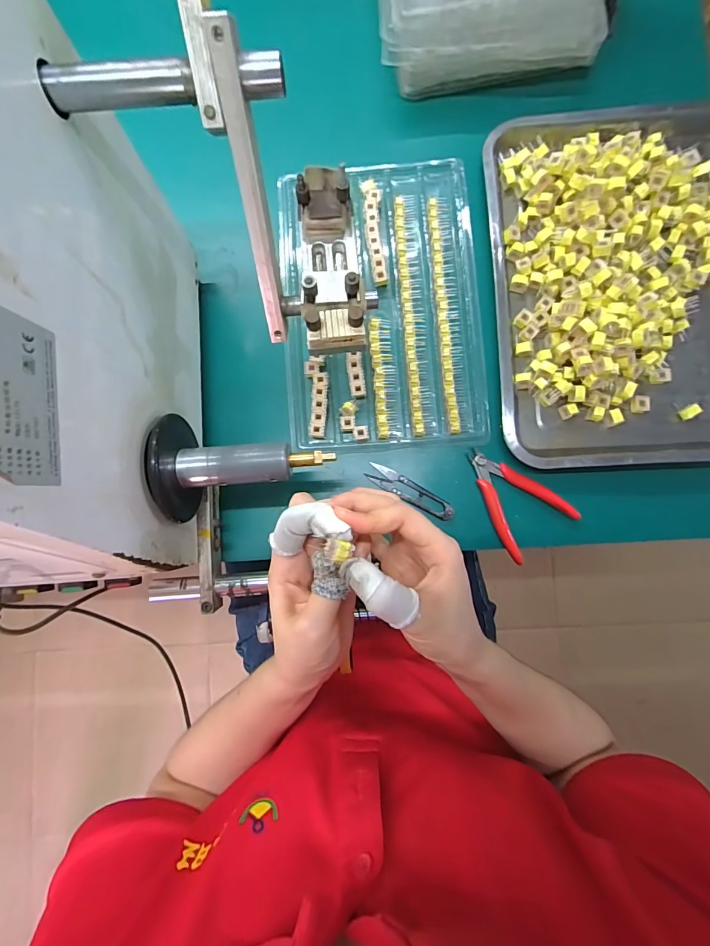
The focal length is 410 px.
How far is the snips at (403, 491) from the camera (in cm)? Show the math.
Opposite edges: (370, 466), (454, 514)
True size across the view ≈ 10.3 cm
Apparent size = sqrt((454 - 370)^2 + (514 - 466)^2) = 97 px
Depth = focal length * true size / apparent size = 410 * 10.3 / 97 = 43.5 cm
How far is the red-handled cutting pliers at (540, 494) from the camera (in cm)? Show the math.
Opposite edges: (470, 454), (581, 519)
True size across the view ≈ 13.7 cm
Apparent size = sqrt((581 - 470)^2 + (519 - 454)^2) = 129 px
Depth = focal length * true size / apparent size = 410 * 13.7 / 129 = 43.5 cm
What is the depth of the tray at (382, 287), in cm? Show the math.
Opposite edges: (386, 164), (386, 444)
True size across the view ≈ 31.4 cm
Apparent size = 444 - 164 = 280 px
Depth = focal length * true size / apparent size = 410 * 31.4 / 280 = 46.0 cm
